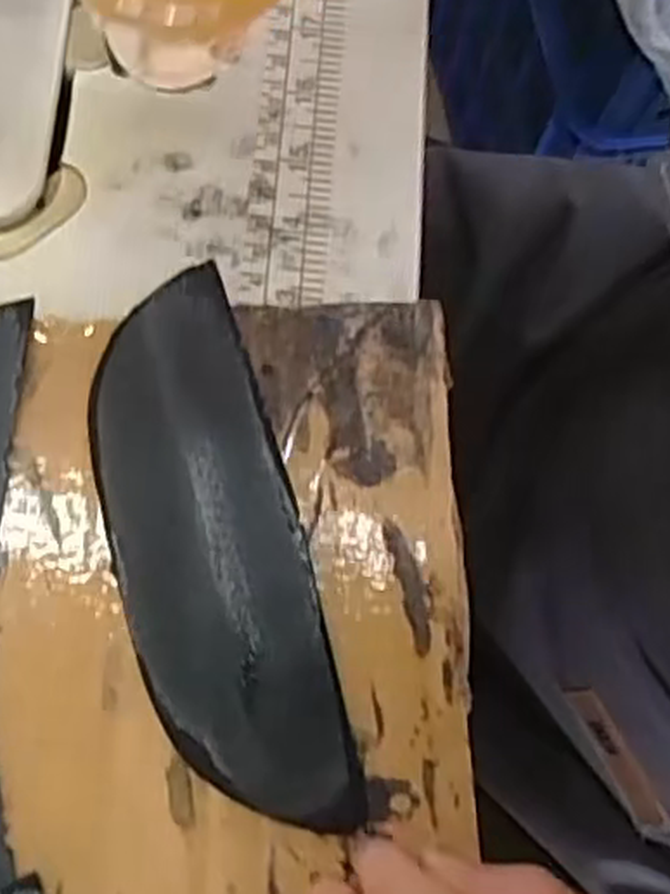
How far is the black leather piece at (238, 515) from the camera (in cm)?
26.1
